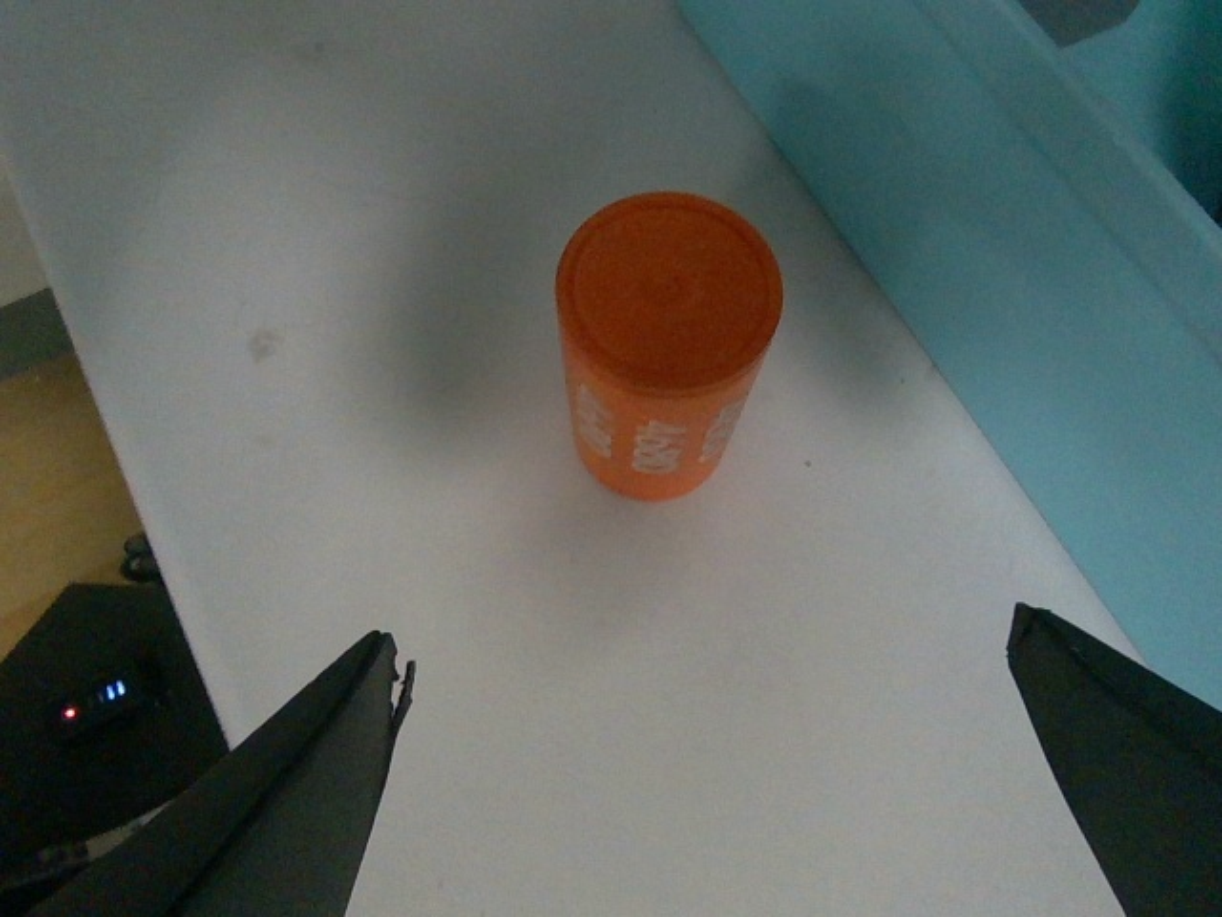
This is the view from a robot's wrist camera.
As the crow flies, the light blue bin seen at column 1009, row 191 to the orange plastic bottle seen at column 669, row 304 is 7.8 centimetres.
